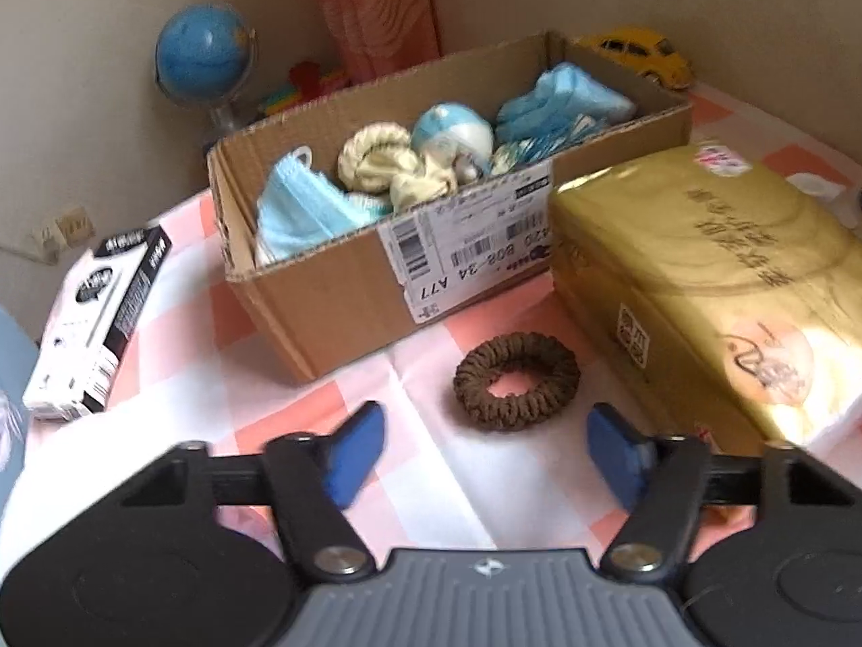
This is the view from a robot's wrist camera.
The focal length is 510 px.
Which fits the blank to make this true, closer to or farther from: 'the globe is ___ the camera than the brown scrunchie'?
farther from
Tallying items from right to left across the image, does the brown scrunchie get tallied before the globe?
yes
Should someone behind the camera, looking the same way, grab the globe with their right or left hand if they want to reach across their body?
right
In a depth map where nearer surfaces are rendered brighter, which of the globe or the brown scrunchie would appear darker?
the globe
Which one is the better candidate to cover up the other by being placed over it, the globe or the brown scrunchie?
the globe
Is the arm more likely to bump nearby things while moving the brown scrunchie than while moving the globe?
no
